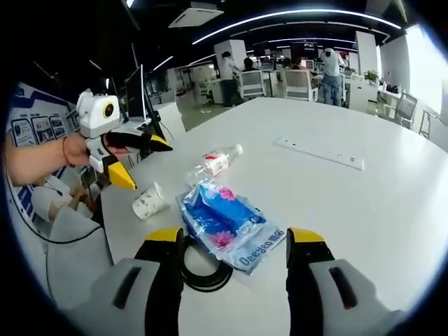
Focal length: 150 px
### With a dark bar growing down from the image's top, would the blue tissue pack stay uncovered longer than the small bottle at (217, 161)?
yes

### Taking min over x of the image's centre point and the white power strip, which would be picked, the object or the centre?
the centre

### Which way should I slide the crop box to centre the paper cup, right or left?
left

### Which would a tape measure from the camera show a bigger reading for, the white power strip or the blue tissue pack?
the white power strip

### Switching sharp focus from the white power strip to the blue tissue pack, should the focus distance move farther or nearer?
nearer

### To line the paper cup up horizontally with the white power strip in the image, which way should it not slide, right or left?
left

